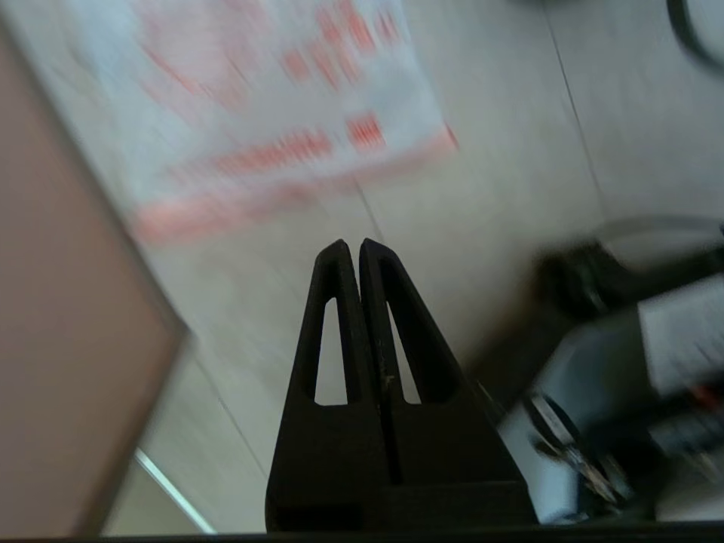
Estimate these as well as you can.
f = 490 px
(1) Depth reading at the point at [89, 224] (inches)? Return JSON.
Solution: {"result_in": 20.2}
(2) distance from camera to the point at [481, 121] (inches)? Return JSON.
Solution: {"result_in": 26.4}
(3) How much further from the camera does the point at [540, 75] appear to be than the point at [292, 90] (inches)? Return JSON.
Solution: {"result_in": 4.1}
